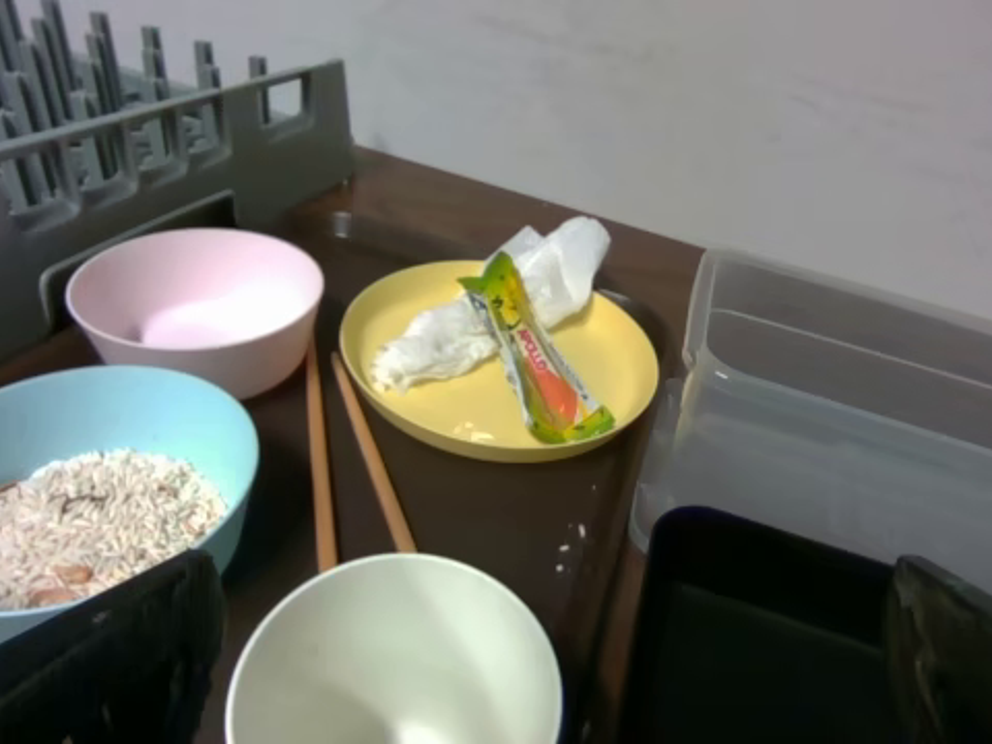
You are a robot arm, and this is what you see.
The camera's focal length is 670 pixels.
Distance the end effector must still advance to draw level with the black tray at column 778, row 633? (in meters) Roughly 0.144 m ahead of the tips.
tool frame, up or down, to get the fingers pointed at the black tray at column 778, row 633 Move the gripper down.
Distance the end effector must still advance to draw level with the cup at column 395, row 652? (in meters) Roughly 0.083 m ahead of the tips.
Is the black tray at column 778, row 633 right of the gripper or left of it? The answer is right.
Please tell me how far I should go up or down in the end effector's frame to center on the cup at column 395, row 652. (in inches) It's 3.9 in down in the gripper's frame.
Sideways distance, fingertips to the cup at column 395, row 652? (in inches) It comes to 1.9 in to the left.
